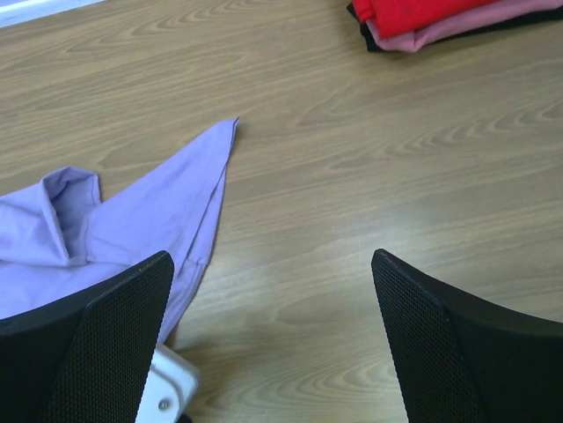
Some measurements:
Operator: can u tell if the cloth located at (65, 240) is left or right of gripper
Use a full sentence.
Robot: To line up with the cloth located at (65, 240), the gripper must shift left.
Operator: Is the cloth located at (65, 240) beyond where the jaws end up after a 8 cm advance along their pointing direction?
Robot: Yes
